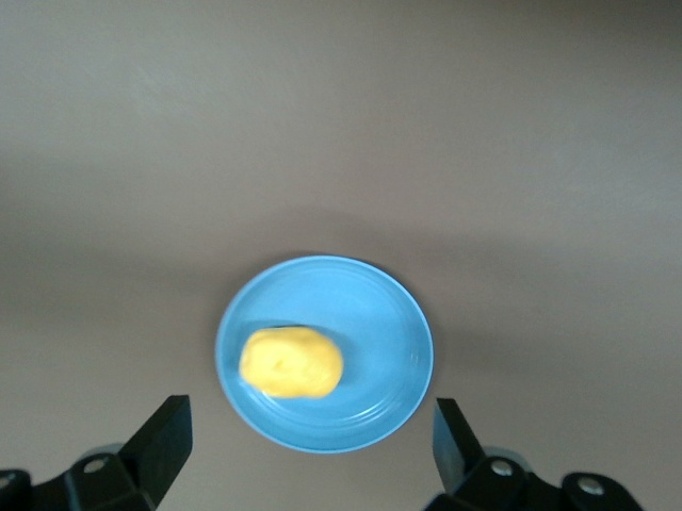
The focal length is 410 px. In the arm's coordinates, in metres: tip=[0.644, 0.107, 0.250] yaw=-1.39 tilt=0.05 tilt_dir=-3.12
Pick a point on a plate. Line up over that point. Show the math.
Plate: at (342, 297)
Spot straight below the gripper: (331, 280)
Offset right in the image ≈ 0.010 m
Offset up in the image ≈ -0.017 m
Image right, in the arm's axes = (cos(yaw), sin(yaw)) = (cos(-1.39), sin(-1.39)) = (0.180, -0.984)
Image up, in the arm's axes = (-sin(yaw), cos(yaw)) = (0.984, 0.180)
Move = offset right * image right + offset up * image up = 0.010 * (0.180, -0.984) + (-0.017) * (0.984, 0.180) = (-0.015, -0.013) m
Goal = tip + move = (0.644, 0.107) + (-0.015, -0.013) = (0.629, 0.094) m
Distance to move = sqrt((-0.015)^2 + (-0.013)^2) = 0.01985 m
Already lined up (within 0.02 m)? 0.01985 < 0.02, so yes
